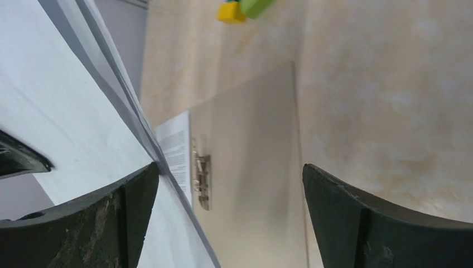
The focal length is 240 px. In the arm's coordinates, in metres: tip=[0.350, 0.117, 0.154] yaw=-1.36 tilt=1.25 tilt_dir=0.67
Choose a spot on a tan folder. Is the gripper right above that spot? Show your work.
Tan folder: pixel (244, 123)
Going straight down, the gripper lands at: (347, 170)
Error right in the picture ≈ -0.157 m
Error up in the picture ≈ 0.071 m
Picture right, in the arm's axes = (cos(yaw), sin(yaw)) = (cos(-1.36), sin(-1.36)) = (0.209, -0.978)
Picture up, in the arm's axes = (-sin(yaw), cos(yaw)) = (0.978, 0.209)
Move = error right × picture right + error up × picture up = -0.157 × (0.209, -0.978) + 0.071 × (0.978, 0.209) = (0.037, 0.168) m
Target = tip + move = (0.350, 0.117) + (0.037, 0.168) = (0.387, 0.285) m
Length of the move = √(0.037² + 0.168²) = 0.172 m
Lined up (within 0.02 m)? 0.172 ≥ 0.02, so no
